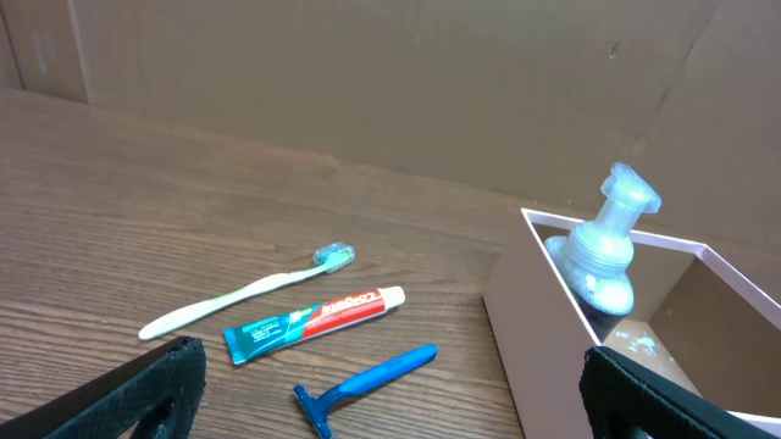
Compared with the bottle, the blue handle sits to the left in the photo.
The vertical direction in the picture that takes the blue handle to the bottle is up.
